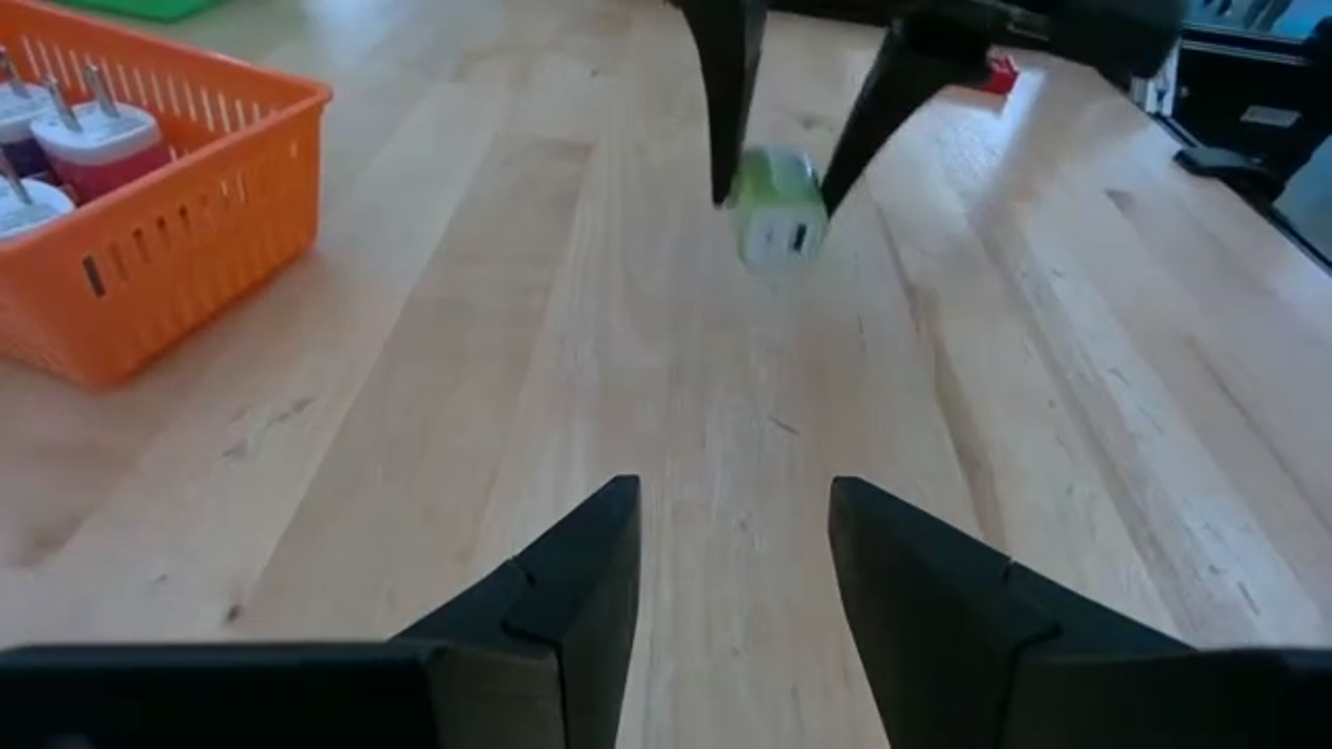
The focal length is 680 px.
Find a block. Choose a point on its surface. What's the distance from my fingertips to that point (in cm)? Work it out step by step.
Where the fingertips would meet: pixel (734, 500), depth ≈ 11.0 cm
Block: pixel (777, 209), depth ≈ 23.2 cm
Forward = object depth - fingertip depth = 23.2 - 11.0 = 12.2 cm
Right of the fingertips ≈ 2.6 cm
Down from the fingertips ≈ -7.9 cm
Distance = sqrt(forward^2 + right^2 + down^2) = sqrt(12.2^2 + 2.6^2 + (-7.9)^2) = 14.8 cm
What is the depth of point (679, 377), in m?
0.22
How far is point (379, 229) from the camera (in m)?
0.26
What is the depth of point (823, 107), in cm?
40.4
